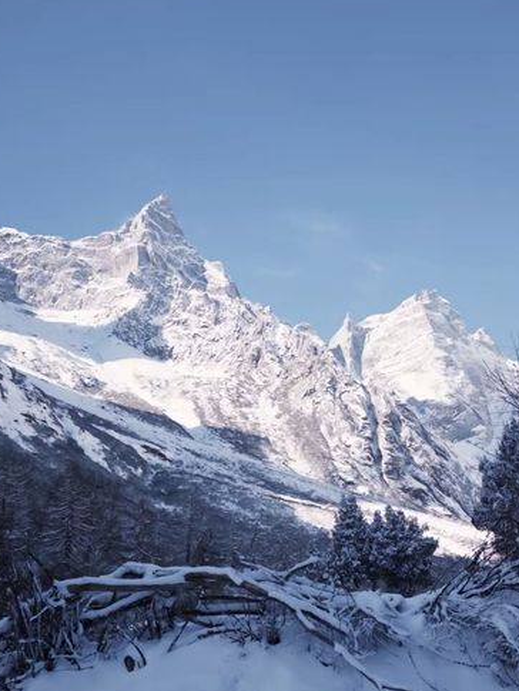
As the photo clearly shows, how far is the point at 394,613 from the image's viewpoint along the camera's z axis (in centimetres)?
455

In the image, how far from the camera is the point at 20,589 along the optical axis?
4.90 metres

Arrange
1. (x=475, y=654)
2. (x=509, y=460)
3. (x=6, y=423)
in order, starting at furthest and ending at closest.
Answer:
(x=6, y=423)
(x=509, y=460)
(x=475, y=654)

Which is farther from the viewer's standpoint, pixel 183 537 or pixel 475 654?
pixel 183 537

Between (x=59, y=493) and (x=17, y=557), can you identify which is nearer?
(x=17, y=557)

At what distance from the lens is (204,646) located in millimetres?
4114

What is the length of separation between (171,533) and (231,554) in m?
57.7

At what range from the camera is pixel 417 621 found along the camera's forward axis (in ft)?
14.6

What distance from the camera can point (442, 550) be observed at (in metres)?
76.0

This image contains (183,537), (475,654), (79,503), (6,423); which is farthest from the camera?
(6,423)

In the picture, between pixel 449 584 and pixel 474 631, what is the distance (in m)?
0.40

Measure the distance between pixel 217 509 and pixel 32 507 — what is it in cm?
3073

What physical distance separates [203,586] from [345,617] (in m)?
1.11

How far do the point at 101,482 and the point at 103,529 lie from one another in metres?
31.6

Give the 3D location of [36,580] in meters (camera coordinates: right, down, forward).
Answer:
(-1.68, 1.79, 4.66)

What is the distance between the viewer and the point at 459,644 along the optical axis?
4326 mm

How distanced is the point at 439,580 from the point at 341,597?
1240 millimetres

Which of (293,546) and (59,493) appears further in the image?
(293,546)

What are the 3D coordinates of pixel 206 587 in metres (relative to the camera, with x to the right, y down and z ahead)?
(-0.42, 1.89, 4.65)

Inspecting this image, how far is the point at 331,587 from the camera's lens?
4.83 meters

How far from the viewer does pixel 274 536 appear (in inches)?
2745

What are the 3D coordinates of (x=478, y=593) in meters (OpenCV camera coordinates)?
(1.83, 2.08, 4.77)

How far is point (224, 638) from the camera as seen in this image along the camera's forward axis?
166 inches
